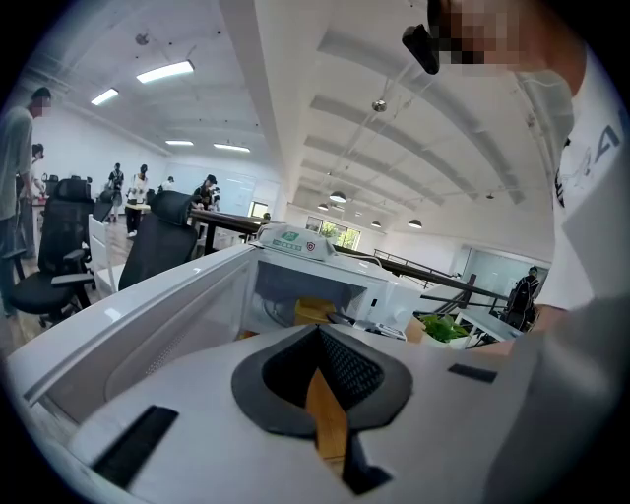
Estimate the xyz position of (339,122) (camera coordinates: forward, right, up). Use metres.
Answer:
(2.674, 0.517, 2.895)

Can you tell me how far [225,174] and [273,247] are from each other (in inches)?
200.54

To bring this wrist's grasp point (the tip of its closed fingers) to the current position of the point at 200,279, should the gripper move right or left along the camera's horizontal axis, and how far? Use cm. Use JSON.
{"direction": "left", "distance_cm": 12.0}

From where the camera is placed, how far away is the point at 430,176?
10.927 ft

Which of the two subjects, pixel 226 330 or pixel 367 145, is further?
pixel 367 145

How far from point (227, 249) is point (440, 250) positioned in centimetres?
606.8

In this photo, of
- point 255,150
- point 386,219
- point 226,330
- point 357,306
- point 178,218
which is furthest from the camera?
point 386,219

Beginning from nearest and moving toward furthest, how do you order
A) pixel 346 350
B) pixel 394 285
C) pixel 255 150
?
pixel 346 350 → pixel 394 285 → pixel 255 150

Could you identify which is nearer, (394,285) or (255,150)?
(394,285)

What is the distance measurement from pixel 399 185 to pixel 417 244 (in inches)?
93.13

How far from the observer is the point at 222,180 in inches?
155.06

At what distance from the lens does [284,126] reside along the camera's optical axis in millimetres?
1739

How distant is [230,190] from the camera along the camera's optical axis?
4068 millimetres

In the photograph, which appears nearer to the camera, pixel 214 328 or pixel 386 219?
pixel 214 328

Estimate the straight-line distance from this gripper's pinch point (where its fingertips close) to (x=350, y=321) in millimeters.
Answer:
230

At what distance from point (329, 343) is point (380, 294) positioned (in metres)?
0.317

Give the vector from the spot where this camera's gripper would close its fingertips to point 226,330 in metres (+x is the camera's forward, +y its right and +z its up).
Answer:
(0.138, -0.183, -0.100)

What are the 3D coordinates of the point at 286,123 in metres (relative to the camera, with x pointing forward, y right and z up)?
(1.745, -0.419, 1.876)

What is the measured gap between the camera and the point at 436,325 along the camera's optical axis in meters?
0.427

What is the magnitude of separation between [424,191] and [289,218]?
4772mm

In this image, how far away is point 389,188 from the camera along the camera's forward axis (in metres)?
4.611

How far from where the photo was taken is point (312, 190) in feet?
17.995

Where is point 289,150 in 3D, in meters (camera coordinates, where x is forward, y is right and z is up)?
(2.588, -0.513, 2.029)

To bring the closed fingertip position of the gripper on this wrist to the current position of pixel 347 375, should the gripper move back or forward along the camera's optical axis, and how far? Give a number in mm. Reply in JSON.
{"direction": "back", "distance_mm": 40}

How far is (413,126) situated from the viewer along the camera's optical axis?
6.947 ft

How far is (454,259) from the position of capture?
380.9 cm

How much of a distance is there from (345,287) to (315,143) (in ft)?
14.307
